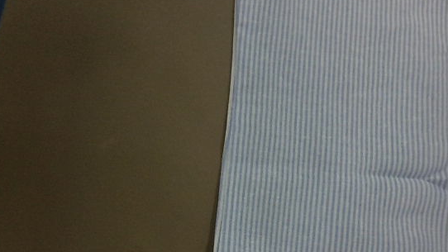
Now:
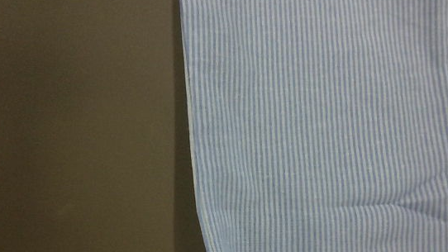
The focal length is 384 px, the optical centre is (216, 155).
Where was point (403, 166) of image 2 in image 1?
[437, 143]
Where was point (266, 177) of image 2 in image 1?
[303, 137]
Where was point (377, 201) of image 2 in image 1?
[408, 174]
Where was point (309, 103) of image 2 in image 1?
[352, 72]
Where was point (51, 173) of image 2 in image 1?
[97, 109]
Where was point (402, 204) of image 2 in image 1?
[431, 180]
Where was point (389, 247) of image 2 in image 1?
[414, 220]
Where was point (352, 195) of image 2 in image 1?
[385, 165]
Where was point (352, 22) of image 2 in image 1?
[402, 0]
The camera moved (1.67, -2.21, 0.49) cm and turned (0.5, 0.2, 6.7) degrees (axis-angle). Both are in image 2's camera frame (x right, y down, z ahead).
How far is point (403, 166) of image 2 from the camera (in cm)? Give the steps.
Same point in image 1: (437, 143)
Lens distortion: small
Without the rotation = (437, 143) rotated by (-0.5, -0.2, -6.7) degrees = (432, 121)
Shift in y = 121 - 166 = -45 px
Pixels from centre = 121 - 155 = -34 px
Depth = (focal length * move down - pixels from centre * move ahead) / shift = (384 * (-2.21) - (-34) * 0.49) / (-45) = (-848.64 - (-16.66)) / (-45) = -831.98 / (-45) = 18.5 cm
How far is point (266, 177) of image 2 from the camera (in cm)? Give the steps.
Same point in image 1: (303, 137)
Lens distortion: small
Without the rotation = (303, 137) rotated by (-0.5, -0.2, -6.7) degrees = (299, 130)
Shift in y = 130 - 177 = -47 px
Pixels from centre = 130 - 155 = -25 px
Depth = (focal length * move down - pixels from centre * move ahead) / shift = (384 * (-2.21) - (-25) * 0.49) / (-47) = (-848.64 - (-12.25)) / (-47) = -836.39 / (-47) = 17.8 cm
